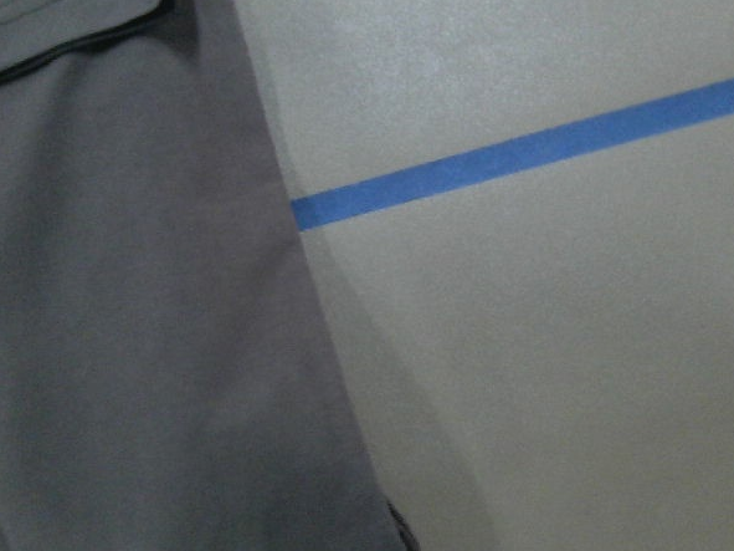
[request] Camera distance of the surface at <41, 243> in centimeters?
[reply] 17.5 cm
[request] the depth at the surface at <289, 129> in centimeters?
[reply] 17.6 cm
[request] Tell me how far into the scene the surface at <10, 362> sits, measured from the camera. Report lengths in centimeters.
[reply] 17.3 cm
